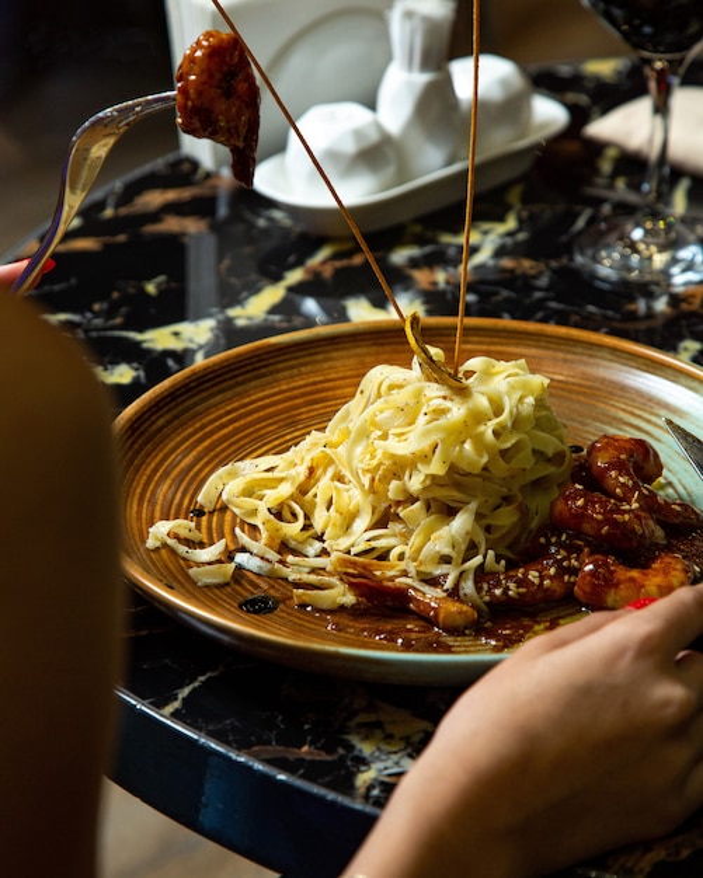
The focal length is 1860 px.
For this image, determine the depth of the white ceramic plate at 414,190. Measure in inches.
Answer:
It's 43.8 inches away.
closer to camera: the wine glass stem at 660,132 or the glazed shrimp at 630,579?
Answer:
The glazed shrimp sits closer.
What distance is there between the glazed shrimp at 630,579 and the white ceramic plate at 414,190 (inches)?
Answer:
The distance is about 18.2 inches.
